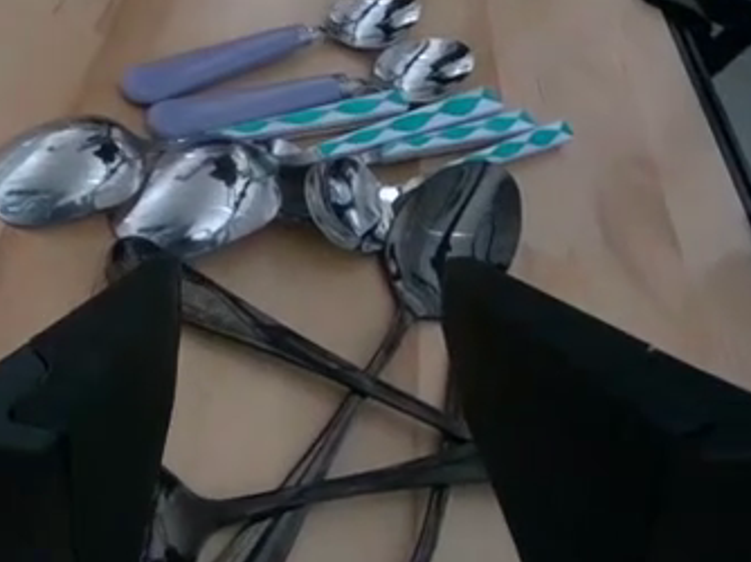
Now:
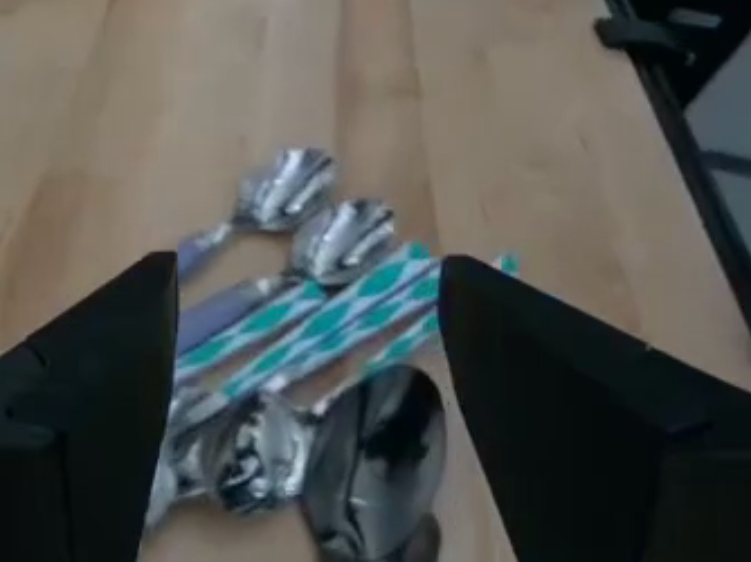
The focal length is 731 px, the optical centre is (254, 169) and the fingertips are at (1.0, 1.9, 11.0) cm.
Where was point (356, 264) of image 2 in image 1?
[448, 78]
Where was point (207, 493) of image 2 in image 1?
[306, 218]
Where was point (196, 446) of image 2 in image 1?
[297, 180]
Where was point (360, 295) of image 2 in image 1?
[441, 112]
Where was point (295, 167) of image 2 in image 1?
[390, 1]
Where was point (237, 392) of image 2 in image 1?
[332, 153]
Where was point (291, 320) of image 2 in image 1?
[380, 113]
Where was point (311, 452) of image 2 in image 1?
[397, 213]
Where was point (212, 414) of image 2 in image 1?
[311, 162]
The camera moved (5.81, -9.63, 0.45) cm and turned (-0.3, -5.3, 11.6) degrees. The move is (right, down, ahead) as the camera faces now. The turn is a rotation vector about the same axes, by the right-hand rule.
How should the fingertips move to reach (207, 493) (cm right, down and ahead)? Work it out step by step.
In image 1: (306, 218)
Lens distortion: small
Without the rotation = (306, 218) rotated by (0.3, 5.3, -11.6) degrees = (383, 196)
Shift in y = 196 − 493 = -297 px
Pixels from centre = 196 − 169 = 27 px
Depth = (focal length × move down − pixels from centre × move ahead) ÷ shift = (731 × (-9.63) − 27 × 0.45) ÷ (-297) = (-7039.53 − 12.15) ÷ (-297) = -7051.68 ÷ (-297) = 23.7 cm
Right of the camera = (x − centre x) × depth ÷ focal length = (207 − 254) × 23.7 ÷ 731 = -1.5 cm
Down from the camera = (y − centre y) × depth ÷ focal length = (493 − 169) × 23.7 ÷ 731 = 10.5 cm
Offset = (right, down, depth) − fingertips = (-1.5, 10.5, 23.7) − (1.0, 1.9, 11.0) = (-2.5, 8.6, 12.7) cm
Between the fingers? no
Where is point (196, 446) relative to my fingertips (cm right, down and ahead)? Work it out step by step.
In image 1: (297, 180)
Lens distortion: small
Without the rotation = (297, 180) rotated by (0.3, 5.3, -11.6) degrees = (366, 160)
Shift in y = 160 − 446 = -286 px
Pixels from centre = 160 − 169 = -9 px
Depth = (focal length × move down − pixels from centre × move ahead) ÷ shift = (731 × (-9.63) − (-9) × 0.45) ÷ (-286) = (-7039.53 − (-4.05)) ÷ (-286) = -7035.48 ÷ (-286) = 24.6 cm
Right of the camera = (x − centre x) × depth ÷ focal length = (196 − 254) × 24.6 ÷ 731 = -2.0 cm
Down from the camera = (y − centre y) × depth ÷ focal length = (446 − 169) × 24.6 ÷ 731 = 9.3 cm
Offset = (right, down, depth) − fingertips = (-2.0, 9.3, 24.6) − (1.0, 1.9, 11.0) = (-3.0, 7.4, 13.6) cm
Between the fingers? no
